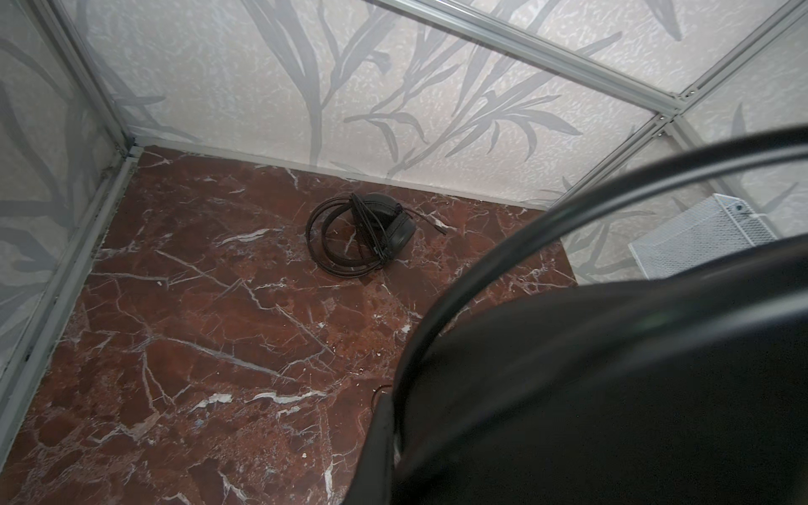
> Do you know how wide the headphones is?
20.4 centimeters wide.
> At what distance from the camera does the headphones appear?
I'd say 61.1 centimeters.
